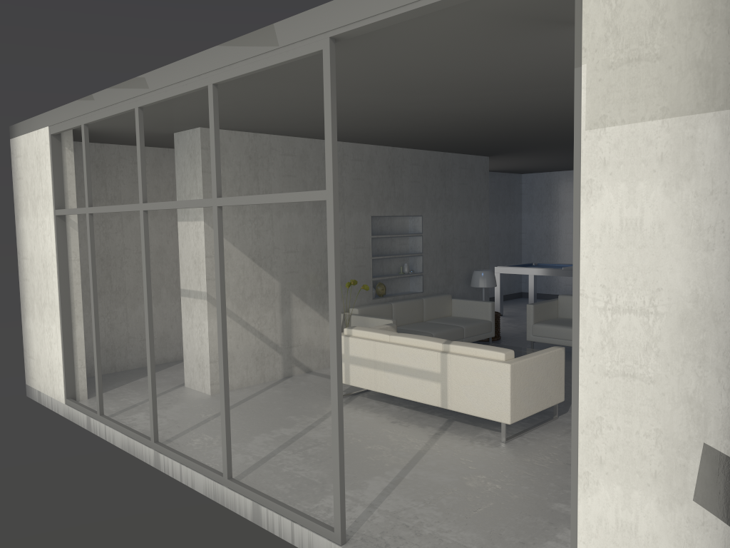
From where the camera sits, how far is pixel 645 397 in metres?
2.02

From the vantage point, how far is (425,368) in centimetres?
502

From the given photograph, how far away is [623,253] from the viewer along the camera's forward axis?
2.04 m

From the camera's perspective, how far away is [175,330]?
295 inches

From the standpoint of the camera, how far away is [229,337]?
612cm

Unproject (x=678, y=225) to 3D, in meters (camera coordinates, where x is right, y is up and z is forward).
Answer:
(0.95, 0.15, 1.91)

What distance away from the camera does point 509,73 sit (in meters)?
3.89

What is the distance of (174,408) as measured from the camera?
5.58 metres

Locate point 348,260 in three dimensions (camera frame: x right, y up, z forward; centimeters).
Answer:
(-18, 16, 719)

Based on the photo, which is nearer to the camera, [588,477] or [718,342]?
[718,342]

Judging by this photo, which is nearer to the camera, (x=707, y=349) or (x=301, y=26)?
(x=707, y=349)

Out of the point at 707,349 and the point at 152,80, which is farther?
the point at 152,80

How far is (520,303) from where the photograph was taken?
12.0 metres

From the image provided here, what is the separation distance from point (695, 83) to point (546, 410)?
3901 mm

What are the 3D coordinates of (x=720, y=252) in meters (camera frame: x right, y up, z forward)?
(1.03, 0.06, 1.84)

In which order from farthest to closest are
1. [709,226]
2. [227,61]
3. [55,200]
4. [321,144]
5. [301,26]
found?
1. [321,144]
2. [55,200]
3. [227,61]
4. [301,26]
5. [709,226]

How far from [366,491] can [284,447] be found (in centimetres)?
98

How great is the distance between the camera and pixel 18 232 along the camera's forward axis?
6.38 metres

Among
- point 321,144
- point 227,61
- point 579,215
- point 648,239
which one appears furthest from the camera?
point 321,144

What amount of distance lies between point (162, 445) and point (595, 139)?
3670mm

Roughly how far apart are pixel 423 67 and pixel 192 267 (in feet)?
10.8

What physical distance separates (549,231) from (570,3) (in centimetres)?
1014

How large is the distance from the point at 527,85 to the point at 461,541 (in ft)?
9.47
